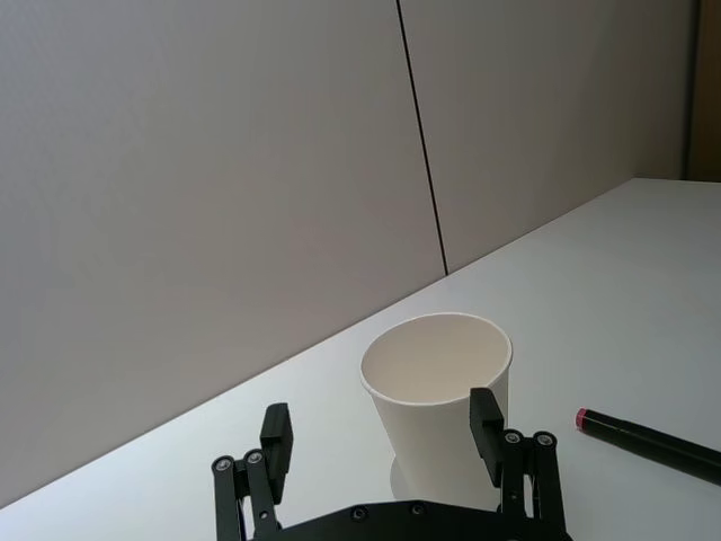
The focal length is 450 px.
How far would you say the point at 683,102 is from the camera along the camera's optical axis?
2.514 ft

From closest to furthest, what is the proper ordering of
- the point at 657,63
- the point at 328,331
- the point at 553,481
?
the point at 553,481 < the point at 328,331 < the point at 657,63

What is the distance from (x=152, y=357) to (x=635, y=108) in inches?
30.27

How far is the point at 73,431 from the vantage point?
0.383 metres

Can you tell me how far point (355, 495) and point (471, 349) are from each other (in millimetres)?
139

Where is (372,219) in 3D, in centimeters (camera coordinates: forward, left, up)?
(49.8, -1.1, 4.9)

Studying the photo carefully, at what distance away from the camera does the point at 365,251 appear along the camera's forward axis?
1.651ft

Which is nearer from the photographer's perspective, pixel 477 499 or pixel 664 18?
pixel 477 499

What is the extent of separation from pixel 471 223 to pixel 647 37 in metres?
0.420

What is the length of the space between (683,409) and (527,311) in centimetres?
16.9

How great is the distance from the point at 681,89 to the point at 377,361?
806 mm

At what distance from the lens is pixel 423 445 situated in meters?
0.230

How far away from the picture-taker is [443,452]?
0.749 ft

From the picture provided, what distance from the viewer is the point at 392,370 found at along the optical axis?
0.273 metres

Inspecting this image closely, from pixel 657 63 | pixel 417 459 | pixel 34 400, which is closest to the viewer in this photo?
pixel 417 459

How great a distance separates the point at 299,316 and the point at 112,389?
0.185m

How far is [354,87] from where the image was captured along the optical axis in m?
0.448

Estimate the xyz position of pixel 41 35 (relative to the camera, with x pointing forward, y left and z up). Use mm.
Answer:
(314, 229, 163)

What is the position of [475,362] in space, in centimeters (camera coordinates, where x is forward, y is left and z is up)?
(26.9, -6.9, -6.0)

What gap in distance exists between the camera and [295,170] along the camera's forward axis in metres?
0.438

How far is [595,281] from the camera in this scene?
1.618ft

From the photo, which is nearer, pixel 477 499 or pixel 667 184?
pixel 477 499

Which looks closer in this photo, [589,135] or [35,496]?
[35,496]
